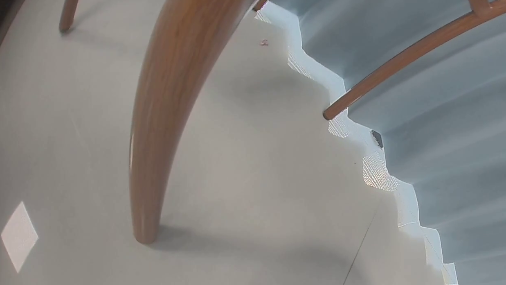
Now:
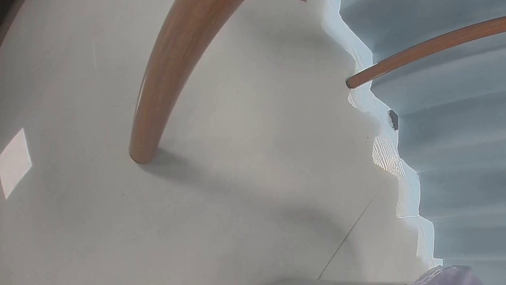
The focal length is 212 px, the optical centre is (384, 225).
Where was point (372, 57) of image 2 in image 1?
[344, 83]
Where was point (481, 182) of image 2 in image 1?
[475, 181]
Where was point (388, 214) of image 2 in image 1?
[390, 232]
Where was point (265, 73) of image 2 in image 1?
[243, 128]
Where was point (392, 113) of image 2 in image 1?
[374, 133]
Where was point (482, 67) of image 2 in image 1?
[451, 71]
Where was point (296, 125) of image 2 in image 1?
[283, 170]
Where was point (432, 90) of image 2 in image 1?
[408, 104]
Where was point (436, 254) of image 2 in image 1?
[446, 259]
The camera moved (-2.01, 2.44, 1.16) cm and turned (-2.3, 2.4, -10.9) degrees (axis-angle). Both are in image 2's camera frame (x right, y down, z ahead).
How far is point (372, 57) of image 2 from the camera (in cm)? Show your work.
Same point in image 1: (344, 83)
Lens distortion: too large to triangulate
Depth by eye: about 47.0 cm
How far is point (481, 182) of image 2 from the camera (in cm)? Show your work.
Same point in image 1: (475, 181)
Lens distortion: too large to triangulate
Depth by eye: about 58.4 cm
